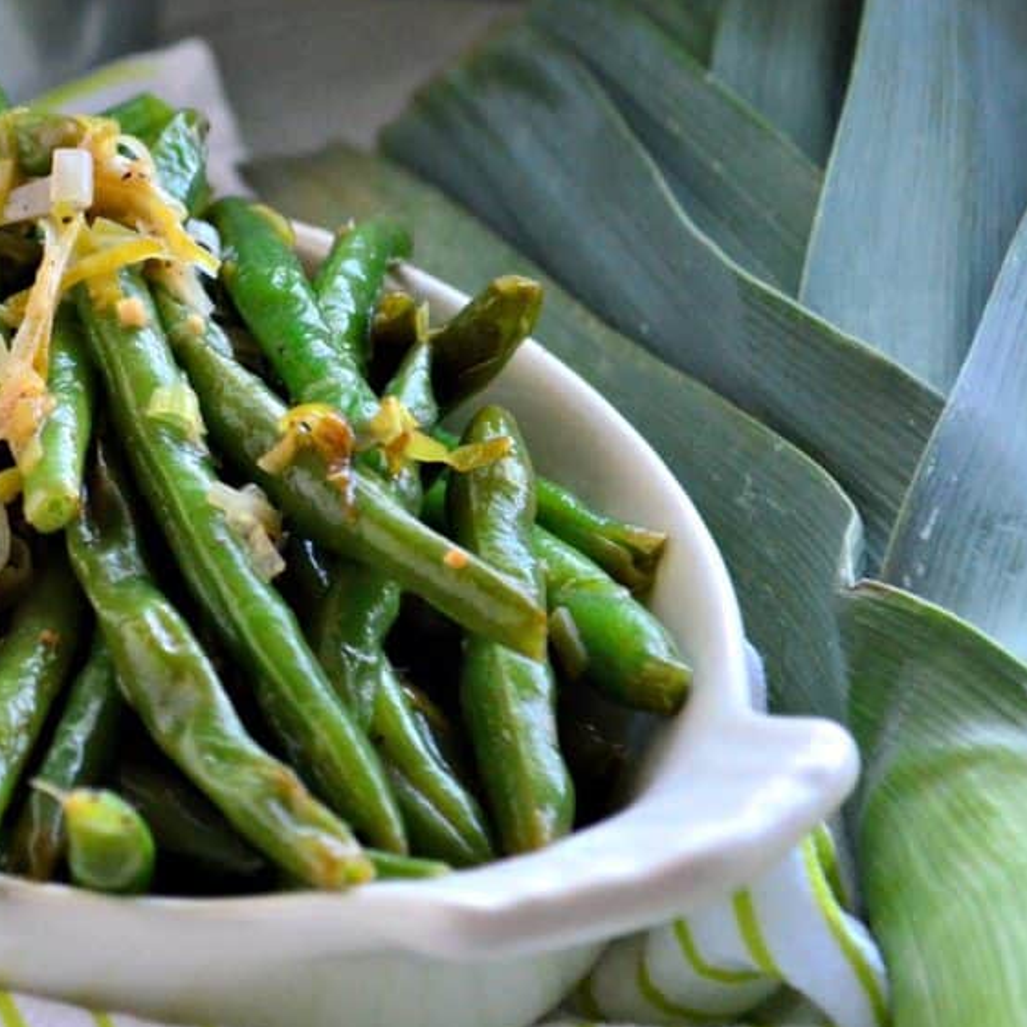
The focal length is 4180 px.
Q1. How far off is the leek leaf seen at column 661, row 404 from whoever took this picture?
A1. Approximately 69.4 centimeters.

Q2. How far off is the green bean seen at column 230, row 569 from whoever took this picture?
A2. Approximately 58.8 centimeters.

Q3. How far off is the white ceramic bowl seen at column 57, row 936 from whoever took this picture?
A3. Approximately 56.2 centimeters.

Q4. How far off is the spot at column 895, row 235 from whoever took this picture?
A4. Approximately 71.6 centimeters.

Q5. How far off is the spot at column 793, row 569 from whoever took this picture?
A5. Approximately 65.0 centimeters.

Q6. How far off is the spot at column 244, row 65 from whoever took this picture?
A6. Approximately 92.9 centimeters.

